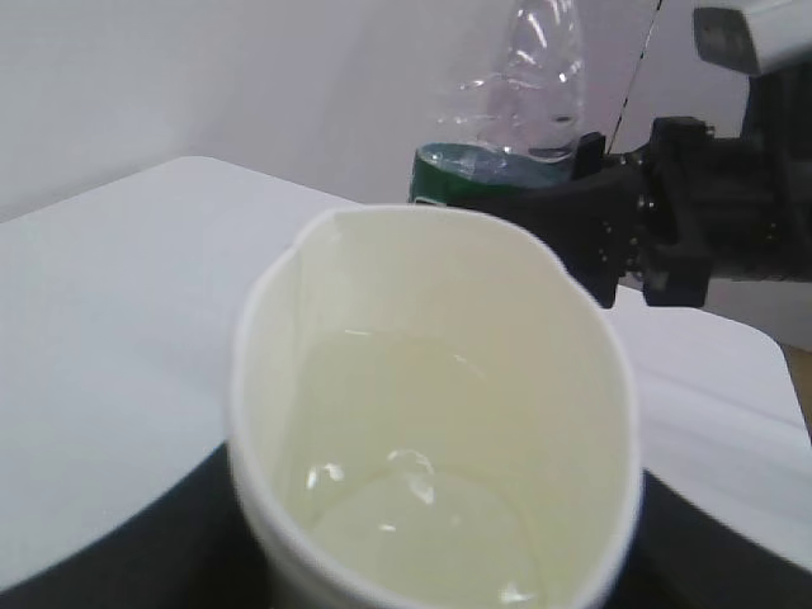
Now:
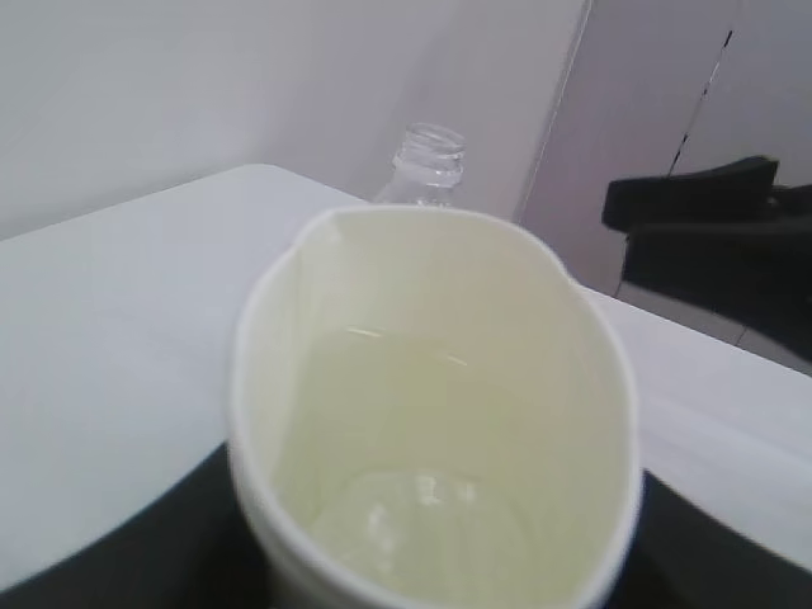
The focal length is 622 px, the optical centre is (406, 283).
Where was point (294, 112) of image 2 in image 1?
[227, 100]
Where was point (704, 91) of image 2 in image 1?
[640, 55]
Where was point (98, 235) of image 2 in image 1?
[24, 242]
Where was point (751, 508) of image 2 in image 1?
[702, 457]
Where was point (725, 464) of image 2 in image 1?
[675, 417]
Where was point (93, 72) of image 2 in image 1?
[2, 72]
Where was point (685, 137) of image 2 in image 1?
[626, 101]
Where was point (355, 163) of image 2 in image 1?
[297, 148]
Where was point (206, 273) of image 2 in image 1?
[142, 273]
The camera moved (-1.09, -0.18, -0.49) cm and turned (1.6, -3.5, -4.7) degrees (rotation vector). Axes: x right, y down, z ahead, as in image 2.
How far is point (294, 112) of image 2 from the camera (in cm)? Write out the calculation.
Match in image 1: (227, 100)
Lens distortion: small
Without the rotation = (227, 100) rotated by (-1.6, 3.5, 4.7) degrees = (283, 109)
Parallax in x = 283 - 294 = -11 px
Pixels from centre = 283 - 406 = -123 px
Depth = (focal length * move right - pixels from centre * move ahead) / parallax = (622 * (-1.09) - (-123) * (-0.49)) / (-11) = (-677.98 - 60.27) / (-11) = -738.25 / (-11) = 67.1 cm
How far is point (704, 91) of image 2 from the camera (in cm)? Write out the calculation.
Match in image 1: (640, 55)
Lens distortion: small
Without the rotation = (640, 55) rotated by (-1.6, 3.5, 4.7) degrees = (700, 91)
Parallax in x = 700 - 704 = -4 px, too small to triangulate
Depth ~ 154.2 cm
